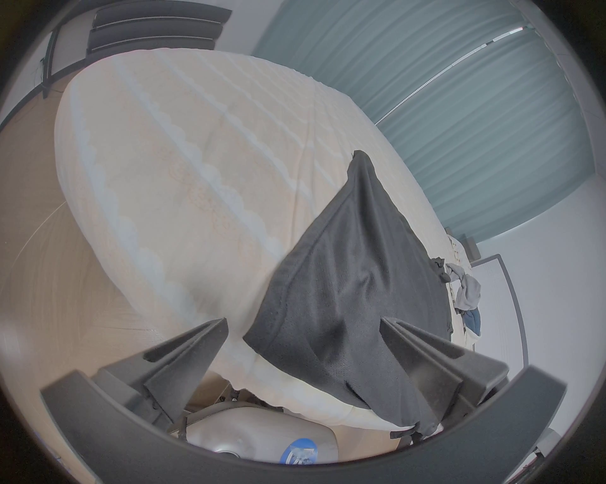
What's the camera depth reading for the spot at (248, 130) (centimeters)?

16.5 cm

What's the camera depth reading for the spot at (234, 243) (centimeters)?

11.4 cm

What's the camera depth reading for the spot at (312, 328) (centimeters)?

12.4 cm

